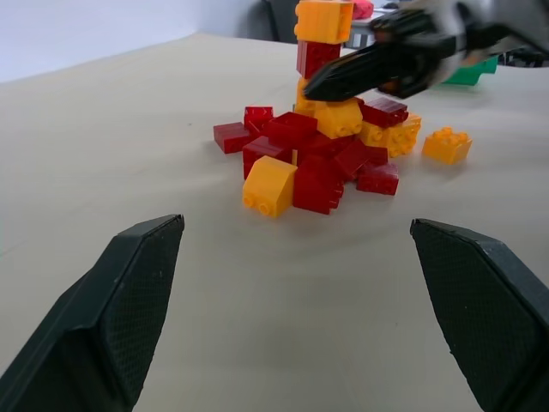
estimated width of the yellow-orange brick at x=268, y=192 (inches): 1.4
